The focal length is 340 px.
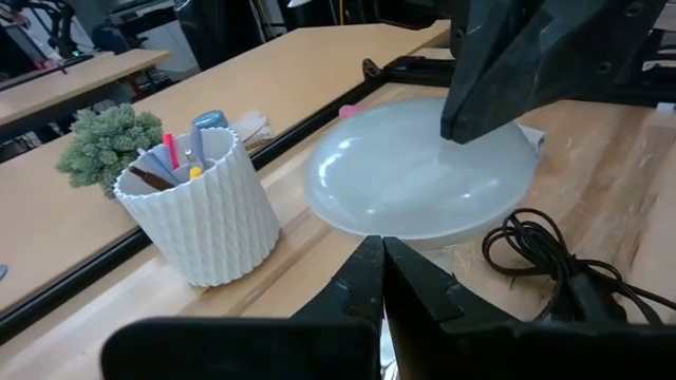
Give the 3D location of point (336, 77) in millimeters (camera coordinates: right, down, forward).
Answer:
(-10, -250, 739)

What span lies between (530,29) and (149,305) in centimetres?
38.0

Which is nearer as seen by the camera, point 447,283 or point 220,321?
point 220,321

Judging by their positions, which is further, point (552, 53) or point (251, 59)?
point (251, 59)

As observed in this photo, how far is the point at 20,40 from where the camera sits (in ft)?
7.338

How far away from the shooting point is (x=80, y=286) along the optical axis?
38.5 cm

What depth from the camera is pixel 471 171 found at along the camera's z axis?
0.433 ft

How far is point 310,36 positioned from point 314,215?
0.925m

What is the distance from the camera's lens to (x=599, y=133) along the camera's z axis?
374mm

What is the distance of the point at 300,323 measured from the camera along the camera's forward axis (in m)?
0.034

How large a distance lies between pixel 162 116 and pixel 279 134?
451mm

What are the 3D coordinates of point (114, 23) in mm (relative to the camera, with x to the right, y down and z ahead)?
(-1542, -1154, 2301)

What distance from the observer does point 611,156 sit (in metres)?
0.343

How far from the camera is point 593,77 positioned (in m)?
0.134

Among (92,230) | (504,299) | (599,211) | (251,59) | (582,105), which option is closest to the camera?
(504,299)

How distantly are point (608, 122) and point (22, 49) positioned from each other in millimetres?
3191

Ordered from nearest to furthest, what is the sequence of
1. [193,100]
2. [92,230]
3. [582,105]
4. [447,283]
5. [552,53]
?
[447,283] < [552,53] < [582,105] < [92,230] < [193,100]

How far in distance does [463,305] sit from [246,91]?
84.4 cm

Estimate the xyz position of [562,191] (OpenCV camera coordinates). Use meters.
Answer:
(0.211, -0.002, 0.323)

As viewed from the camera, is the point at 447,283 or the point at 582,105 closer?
the point at 447,283

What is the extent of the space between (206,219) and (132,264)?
7.23 inches

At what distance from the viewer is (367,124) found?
6.25 inches

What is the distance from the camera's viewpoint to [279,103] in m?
0.698
